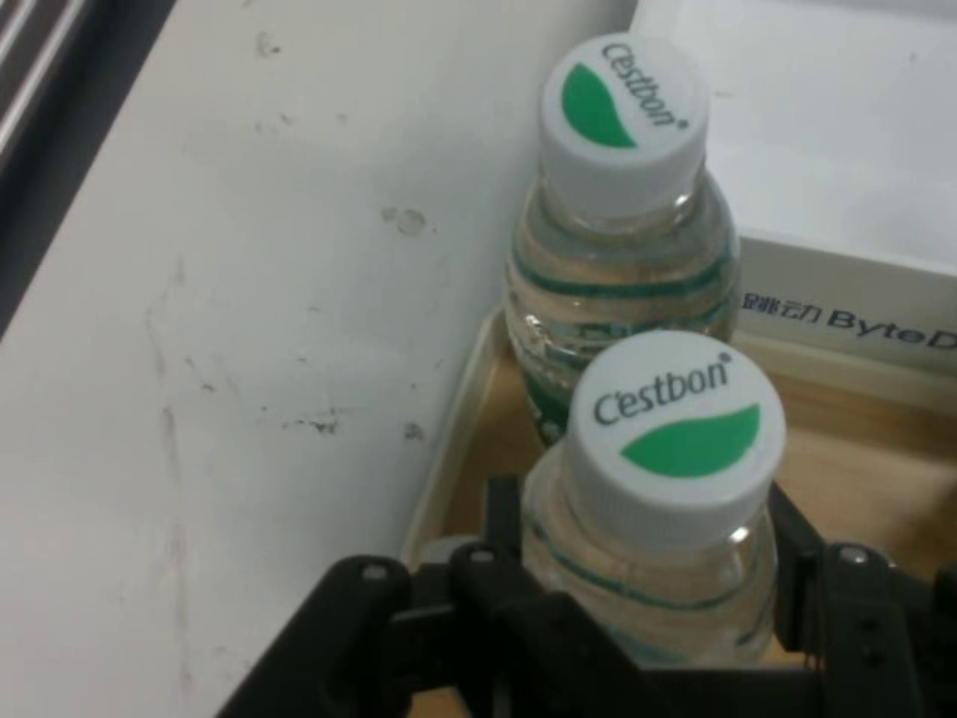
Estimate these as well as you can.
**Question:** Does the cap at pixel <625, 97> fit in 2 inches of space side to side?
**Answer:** Yep

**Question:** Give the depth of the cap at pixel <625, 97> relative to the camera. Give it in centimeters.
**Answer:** Roughly 16.6 centimeters

